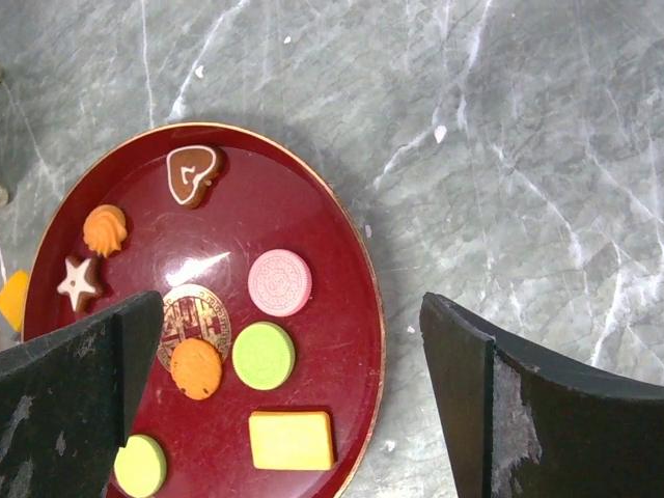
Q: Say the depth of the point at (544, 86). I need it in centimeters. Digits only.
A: 26.7
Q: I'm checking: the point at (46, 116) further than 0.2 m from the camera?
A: yes
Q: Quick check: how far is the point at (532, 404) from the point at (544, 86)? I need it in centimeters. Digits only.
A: 24.2
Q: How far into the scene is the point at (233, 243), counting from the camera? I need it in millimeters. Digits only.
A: 322
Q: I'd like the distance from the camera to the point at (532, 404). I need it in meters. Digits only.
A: 0.078
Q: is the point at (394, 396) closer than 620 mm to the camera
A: yes
